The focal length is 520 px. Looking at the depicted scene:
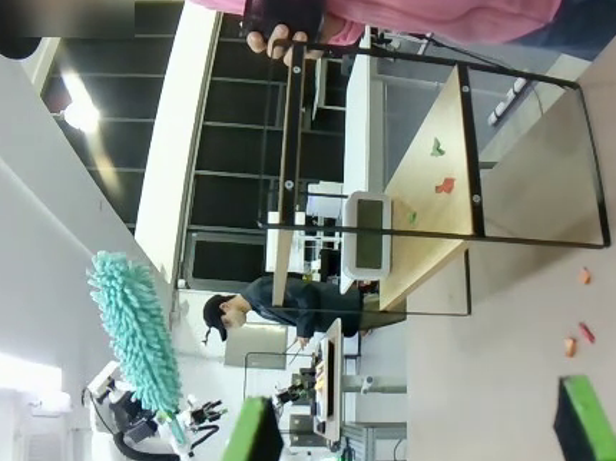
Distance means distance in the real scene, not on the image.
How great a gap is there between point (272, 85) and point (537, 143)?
5.113 metres

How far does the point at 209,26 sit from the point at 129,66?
96.5 cm

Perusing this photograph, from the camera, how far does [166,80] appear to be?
17.205 feet

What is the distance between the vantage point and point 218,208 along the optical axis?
540.0 cm

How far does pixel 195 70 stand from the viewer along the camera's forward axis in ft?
17.365

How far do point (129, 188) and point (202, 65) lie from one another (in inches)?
59.04

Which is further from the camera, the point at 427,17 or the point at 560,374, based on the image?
the point at 427,17

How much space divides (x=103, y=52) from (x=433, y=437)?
5391 millimetres

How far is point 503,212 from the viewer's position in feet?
2.607

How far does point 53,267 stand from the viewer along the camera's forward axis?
331.1 centimetres

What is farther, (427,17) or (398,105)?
(398,105)

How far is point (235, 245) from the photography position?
212.79 inches

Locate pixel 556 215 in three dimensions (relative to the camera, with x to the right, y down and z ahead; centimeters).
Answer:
(31.8, -2.2, 62.0)

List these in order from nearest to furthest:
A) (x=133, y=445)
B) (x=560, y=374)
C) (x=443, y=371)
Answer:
(x=560, y=374)
(x=133, y=445)
(x=443, y=371)

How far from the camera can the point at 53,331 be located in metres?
3.295

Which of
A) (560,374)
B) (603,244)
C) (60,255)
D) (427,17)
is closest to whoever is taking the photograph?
(603,244)

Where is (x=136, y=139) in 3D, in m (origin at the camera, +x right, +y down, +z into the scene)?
(-1.765, -0.940, 5.144)

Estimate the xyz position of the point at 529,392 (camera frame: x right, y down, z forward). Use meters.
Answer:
(0.300, 0.221, 0.644)

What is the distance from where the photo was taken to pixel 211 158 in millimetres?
5394

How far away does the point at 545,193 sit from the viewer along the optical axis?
2.156 ft

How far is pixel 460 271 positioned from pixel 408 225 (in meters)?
0.360

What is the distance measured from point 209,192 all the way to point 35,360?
109.57 inches
